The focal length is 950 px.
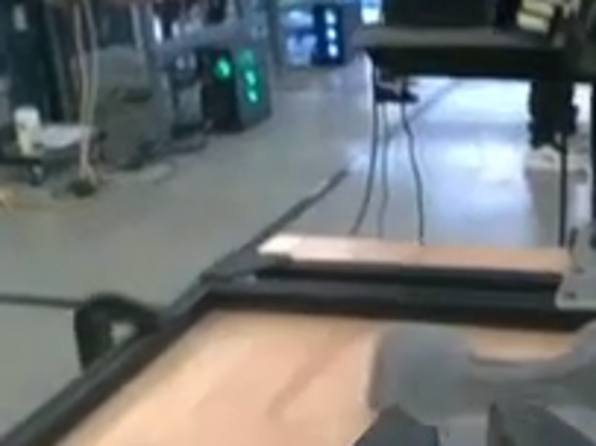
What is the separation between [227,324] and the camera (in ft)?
2.538

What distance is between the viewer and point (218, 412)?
639 millimetres

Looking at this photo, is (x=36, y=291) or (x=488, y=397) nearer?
(x=488, y=397)

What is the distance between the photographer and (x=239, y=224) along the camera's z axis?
3.889 meters

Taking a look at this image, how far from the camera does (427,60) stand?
1294mm

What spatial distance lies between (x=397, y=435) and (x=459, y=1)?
125.3 centimetres

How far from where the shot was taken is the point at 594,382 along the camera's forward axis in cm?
52.2

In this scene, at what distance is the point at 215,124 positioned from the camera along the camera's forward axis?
538.1 cm

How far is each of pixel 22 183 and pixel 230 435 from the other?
4.358 m

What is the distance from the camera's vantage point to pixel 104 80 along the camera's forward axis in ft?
16.773

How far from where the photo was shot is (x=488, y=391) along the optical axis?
54.0 cm

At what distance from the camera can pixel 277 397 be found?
2.129 feet

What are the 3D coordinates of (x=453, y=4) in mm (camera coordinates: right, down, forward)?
(213, -296, 1291)

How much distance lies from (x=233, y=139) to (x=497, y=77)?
410.6 centimetres

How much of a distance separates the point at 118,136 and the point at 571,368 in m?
4.606

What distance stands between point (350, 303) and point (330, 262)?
89 mm

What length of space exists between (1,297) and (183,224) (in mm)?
871

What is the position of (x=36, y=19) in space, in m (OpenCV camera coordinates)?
(-1.290, -1.012, 4.871)

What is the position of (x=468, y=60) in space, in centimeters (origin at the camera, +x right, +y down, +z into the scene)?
(22.7, -21.5, 125.7)
